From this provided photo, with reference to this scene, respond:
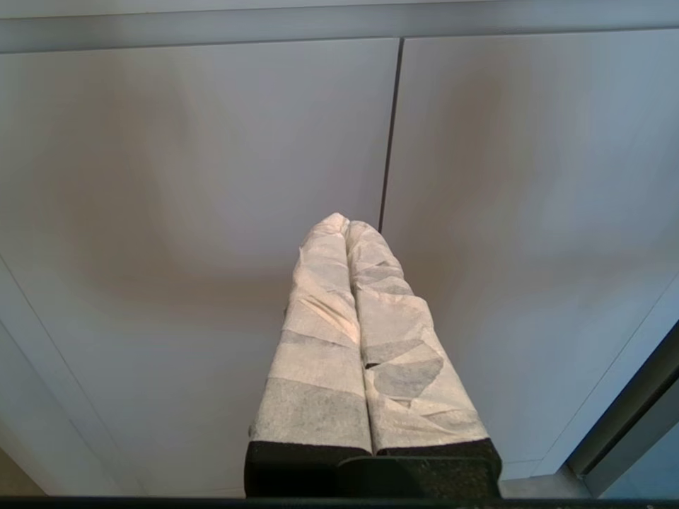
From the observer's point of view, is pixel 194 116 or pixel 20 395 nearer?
pixel 194 116

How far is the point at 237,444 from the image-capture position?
793 mm

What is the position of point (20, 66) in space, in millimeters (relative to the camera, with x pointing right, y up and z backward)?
(-265, 157, -361)

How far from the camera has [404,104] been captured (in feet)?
1.42

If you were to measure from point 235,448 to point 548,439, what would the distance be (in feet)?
2.08

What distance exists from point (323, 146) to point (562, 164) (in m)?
0.26

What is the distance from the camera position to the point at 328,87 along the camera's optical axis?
1.349 ft

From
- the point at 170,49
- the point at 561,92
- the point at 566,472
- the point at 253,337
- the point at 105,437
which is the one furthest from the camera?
the point at 566,472

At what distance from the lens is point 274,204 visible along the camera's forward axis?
0.48 meters

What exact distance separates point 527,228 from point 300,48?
1.101 feet

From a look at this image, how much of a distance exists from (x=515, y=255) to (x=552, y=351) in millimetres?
246

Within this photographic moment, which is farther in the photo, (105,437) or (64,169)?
(105,437)

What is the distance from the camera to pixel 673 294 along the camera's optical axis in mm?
687

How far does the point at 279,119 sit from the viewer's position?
423mm

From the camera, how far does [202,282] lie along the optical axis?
53.7cm

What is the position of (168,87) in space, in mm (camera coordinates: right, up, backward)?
(-149, 146, -390)

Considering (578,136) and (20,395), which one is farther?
(20,395)

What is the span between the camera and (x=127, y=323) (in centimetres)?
56.4

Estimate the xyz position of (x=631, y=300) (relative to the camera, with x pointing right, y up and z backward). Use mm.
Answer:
(414, -66, -681)

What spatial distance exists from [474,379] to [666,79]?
485 mm

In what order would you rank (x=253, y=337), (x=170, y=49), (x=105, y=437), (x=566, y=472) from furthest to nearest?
(x=566, y=472) → (x=105, y=437) → (x=253, y=337) → (x=170, y=49)

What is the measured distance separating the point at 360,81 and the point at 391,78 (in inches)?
1.10

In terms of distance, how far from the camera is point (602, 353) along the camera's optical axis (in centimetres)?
76.8
